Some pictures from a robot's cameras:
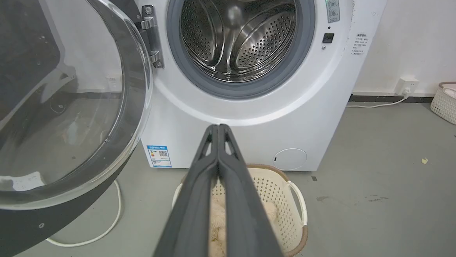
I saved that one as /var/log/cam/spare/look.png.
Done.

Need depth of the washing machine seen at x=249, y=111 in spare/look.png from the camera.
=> Somewhere near 56.2cm.
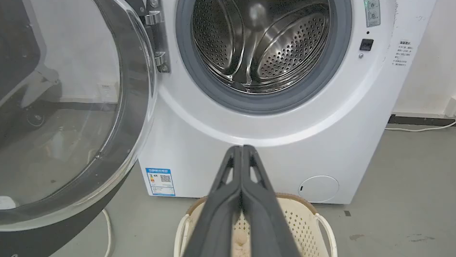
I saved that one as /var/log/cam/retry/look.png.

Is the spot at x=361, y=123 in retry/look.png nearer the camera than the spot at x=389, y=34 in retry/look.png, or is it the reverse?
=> Pretty sure it's the spot at x=389, y=34 in retry/look.png.
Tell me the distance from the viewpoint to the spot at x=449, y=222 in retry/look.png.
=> Looks like 63.4cm.
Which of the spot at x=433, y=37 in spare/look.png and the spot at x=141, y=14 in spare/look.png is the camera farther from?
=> the spot at x=433, y=37 in spare/look.png
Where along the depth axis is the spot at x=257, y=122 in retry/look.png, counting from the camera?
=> Its depth is about 56.4cm.
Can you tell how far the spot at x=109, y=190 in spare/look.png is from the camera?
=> Approximately 66.2cm.
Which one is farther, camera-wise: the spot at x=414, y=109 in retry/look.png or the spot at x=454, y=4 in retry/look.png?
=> Probably the spot at x=414, y=109 in retry/look.png.
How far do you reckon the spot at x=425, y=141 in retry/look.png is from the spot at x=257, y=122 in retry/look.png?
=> Close to 92.2cm.
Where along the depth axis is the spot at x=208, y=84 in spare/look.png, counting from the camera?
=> It's 51.7cm away.
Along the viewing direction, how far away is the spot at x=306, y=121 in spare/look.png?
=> Its depth is about 56.0cm.
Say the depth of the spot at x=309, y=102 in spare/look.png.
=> Approximately 51.8cm.
